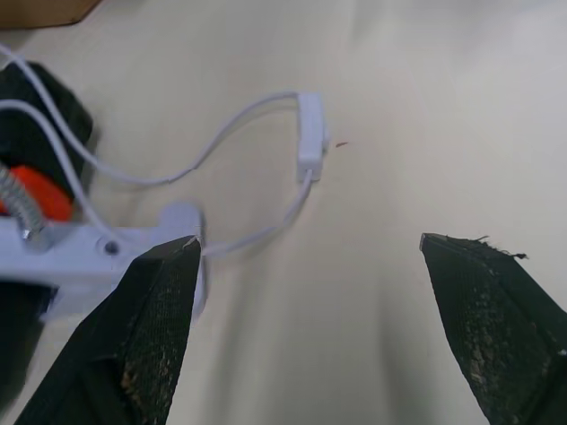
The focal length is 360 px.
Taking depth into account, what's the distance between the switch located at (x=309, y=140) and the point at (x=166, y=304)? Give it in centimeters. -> 15.5 centimeters
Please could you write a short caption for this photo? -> A thin white cable with a small inline piece lies on a pale surface between two dark gripper fingers.
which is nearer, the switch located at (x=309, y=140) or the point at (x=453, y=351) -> the point at (x=453, y=351)
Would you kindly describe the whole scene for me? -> Two dark, worn gripper fingers reach in from the bottom of the view over a pale, smooth surface. A thin white cable with a small white piece along it curves across the surface. On the left there is a blurry white object with a metal spring, near something dark with an orange-red part.
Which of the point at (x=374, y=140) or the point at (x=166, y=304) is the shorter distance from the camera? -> the point at (x=166, y=304)
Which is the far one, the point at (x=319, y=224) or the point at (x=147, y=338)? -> the point at (x=319, y=224)
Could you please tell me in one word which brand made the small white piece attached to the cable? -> Unknown
